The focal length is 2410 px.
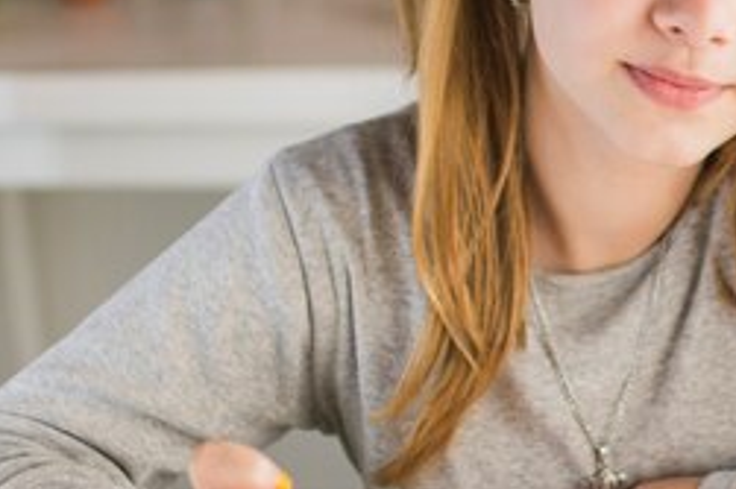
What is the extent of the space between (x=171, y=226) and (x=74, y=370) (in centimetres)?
154

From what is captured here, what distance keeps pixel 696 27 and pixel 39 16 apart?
4.60 feet

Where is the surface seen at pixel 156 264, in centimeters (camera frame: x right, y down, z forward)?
(-12, 1, 142)

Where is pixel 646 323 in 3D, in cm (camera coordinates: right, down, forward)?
(16, 5, 141)

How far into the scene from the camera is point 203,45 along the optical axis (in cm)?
233

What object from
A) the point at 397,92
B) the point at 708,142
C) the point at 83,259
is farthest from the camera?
the point at 83,259

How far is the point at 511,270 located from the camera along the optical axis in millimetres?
1393

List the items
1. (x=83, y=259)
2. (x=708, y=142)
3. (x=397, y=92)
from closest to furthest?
(x=708, y=142) < (x=397, y=92) < (x=83, y=259)

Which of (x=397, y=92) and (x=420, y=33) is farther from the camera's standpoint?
(x=397, y=92)

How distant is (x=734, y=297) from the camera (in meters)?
1.39

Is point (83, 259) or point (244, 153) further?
point (83, 259)

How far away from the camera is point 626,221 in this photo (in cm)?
141

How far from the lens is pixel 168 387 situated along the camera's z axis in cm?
139

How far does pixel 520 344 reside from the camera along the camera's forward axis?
1404 mm

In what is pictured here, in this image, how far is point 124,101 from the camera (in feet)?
7.36

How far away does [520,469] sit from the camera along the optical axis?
140 cm

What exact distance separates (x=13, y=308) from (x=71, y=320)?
77 millimetres

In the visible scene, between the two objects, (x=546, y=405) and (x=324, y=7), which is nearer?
(x=546, y=405)

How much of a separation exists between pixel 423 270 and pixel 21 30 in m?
1.18

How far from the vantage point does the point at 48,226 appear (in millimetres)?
2946

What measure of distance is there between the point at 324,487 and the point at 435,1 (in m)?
1.58

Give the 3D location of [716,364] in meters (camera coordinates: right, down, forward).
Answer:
(0.20, 0.07, 1.40)

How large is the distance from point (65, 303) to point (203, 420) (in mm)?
1572
